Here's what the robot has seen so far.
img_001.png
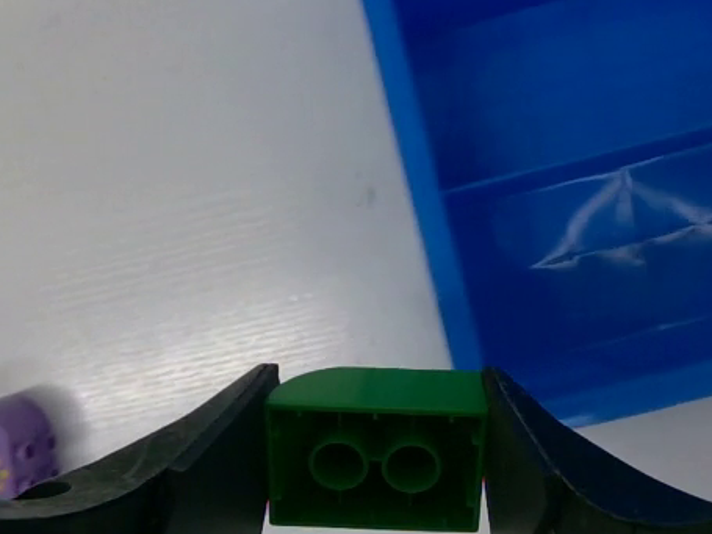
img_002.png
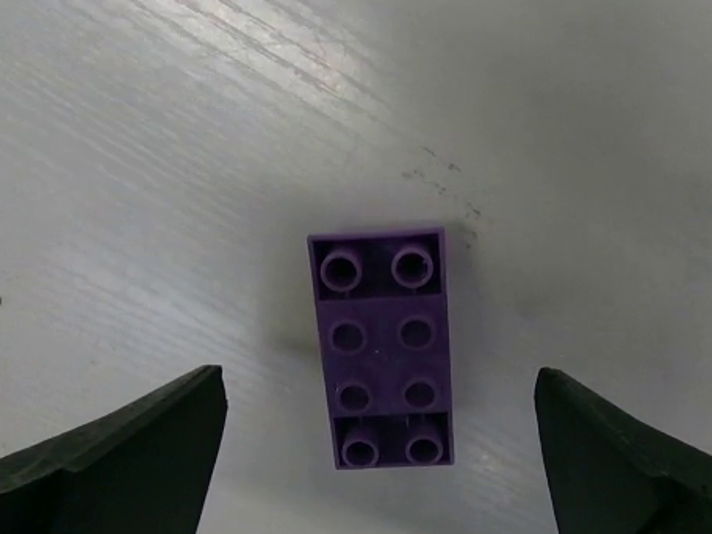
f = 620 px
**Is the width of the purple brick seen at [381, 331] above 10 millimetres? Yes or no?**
yes

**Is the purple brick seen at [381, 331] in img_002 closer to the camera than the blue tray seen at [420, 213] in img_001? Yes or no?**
yes

